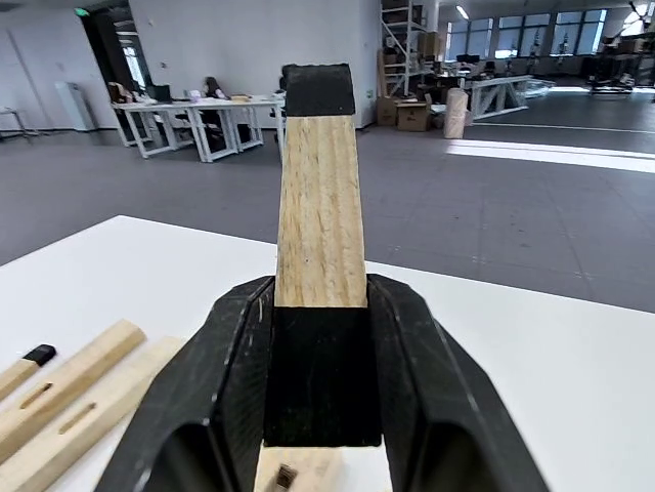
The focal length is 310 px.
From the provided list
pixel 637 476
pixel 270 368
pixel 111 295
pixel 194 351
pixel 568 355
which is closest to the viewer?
pixel 194 351

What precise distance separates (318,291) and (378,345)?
0.024 metres

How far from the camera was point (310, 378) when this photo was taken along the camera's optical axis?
8.5cm

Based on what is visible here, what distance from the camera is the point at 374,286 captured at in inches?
3.41

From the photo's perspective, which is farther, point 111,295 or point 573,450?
point 111,295

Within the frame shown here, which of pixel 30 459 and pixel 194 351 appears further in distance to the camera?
pixel 30 459

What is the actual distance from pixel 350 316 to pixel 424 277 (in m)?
0.372

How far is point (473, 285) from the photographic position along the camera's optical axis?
0.413 metres

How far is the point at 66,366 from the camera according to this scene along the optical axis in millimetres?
318

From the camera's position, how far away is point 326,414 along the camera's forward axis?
83 millimetres

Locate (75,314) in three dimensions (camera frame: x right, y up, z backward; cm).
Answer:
(-33.5, -6.5, -42.1)

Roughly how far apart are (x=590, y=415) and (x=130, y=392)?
404 millimetres

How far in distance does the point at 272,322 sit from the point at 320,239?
3.0 cm

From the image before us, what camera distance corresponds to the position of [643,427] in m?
0.245

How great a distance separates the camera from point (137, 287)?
0.464 m

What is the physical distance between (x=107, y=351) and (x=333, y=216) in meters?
0.344

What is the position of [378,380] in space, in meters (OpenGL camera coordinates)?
(0.014, -0.030, -0.081)

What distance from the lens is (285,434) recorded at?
83mm

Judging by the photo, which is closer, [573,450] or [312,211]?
[312,211]

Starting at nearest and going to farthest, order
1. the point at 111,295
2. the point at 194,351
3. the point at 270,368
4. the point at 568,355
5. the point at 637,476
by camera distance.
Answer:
the point at 194,351
the point at 270,368
the point at 637,476
the point at 568,355
the point at 111,295

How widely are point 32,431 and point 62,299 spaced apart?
235 millimetres

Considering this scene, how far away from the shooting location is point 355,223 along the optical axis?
10.3cm

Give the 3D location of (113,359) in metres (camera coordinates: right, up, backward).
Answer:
(-0.228, -0.101, -0.337)
